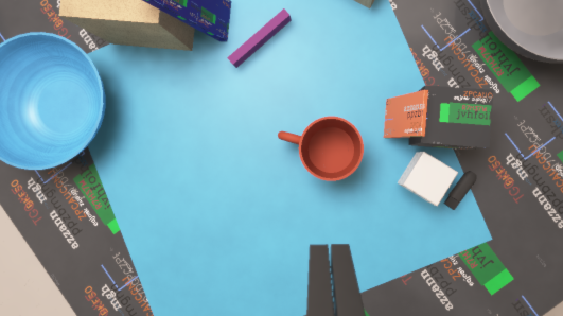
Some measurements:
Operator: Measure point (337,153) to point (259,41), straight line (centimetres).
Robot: 16.7
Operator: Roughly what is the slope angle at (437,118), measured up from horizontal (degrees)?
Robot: 0
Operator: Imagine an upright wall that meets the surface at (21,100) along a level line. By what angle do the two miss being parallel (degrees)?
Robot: 51
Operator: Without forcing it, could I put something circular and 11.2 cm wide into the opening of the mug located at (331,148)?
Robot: No.
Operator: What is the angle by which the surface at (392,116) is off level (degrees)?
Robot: 69
